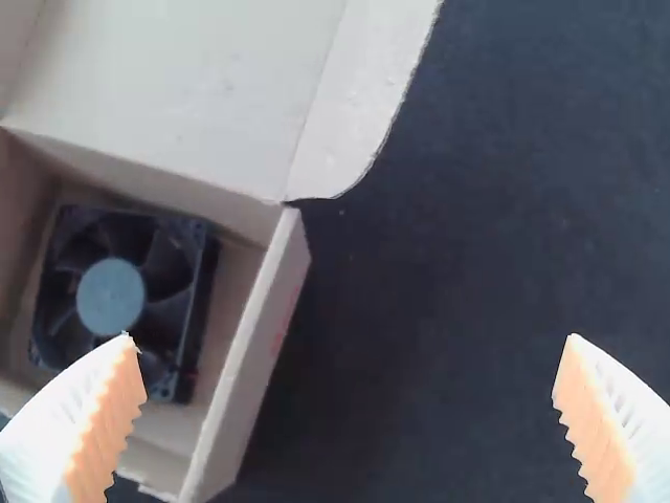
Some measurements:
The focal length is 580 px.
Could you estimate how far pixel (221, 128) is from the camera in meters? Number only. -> 0.218
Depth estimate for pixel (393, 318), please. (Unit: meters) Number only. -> 0.302
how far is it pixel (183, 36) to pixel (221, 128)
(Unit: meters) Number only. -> 0.047
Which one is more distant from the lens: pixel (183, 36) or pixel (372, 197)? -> pixel (372, 197)
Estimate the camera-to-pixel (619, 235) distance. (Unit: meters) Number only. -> 0.313
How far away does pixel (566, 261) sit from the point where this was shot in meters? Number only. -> 0.309
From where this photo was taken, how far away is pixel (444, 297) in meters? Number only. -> 0.305
